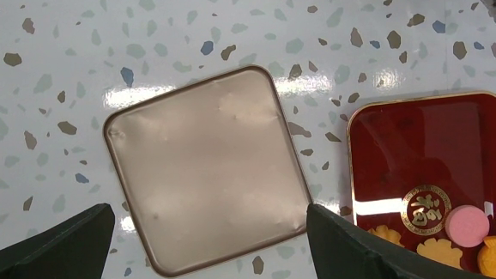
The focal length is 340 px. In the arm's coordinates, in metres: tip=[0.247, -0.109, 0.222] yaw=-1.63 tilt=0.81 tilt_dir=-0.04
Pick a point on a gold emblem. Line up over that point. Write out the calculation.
Gold emblem: pixel (426, 209)
Going straight down, the gripper lands at: (219, 172)
Error right in the image ≈ 0.223 m
Error up in the image ≈ -0.039 m
Image right, in the arm's axes = (cos(yaw), sin(yaw)) = (cos(-1.63), sin(-1.63)) = (-0.059, -0.998)
Image up, in the arm's axes = (-sin(yaw), cos(yaw)) = (0.998, -0.059)
Move = error right × image right + error up × image up = 0.223 × (-0.059, -0.998) + (-0.039) × (0.998, -0.059) = (-0.052, -0.220) m
Goal = tip + move = (0.247, -0.109) + (-0.052, -0.220) = (0.195, -0.329) m
Distance to move = √((-0.052)² + (-0.220)²) = 0.226 m
Lined up to begin with (within 0.02 m)? 0.226 ≥ 0.02, so no
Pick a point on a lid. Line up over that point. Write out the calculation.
Lid: pixel (208, 168)
Going straight down, the gripper lands at: (219, 172)
Error right in the image ≈ -0.012 m
Error up in the image ≈ 0.004 m
Image right, in the arm's axes = (cos(yaw), sin(yaw)) = (cos(-1.63), sin(-1.63)) = (-0.059, -0.998)
Image up, in the arm's axes = (-sin(yaw), cos(yaw)) = (0.998, -0.059)
Move = error right × image right + error up × image up = -0.012 × (-0.059, -0.998) + 0.004 × (0.998, -0.059) = (0.005, 0.012) m
Goal = tip + move = (0.247, -0.109) + (0.005, 0.012) = (0.252, -0.097) m
Distance to move = √(0.005² + 0.012²) = 0.013 m
Lined up to begin with (within 0.02 m)? 0.013 < 0.02, so yes
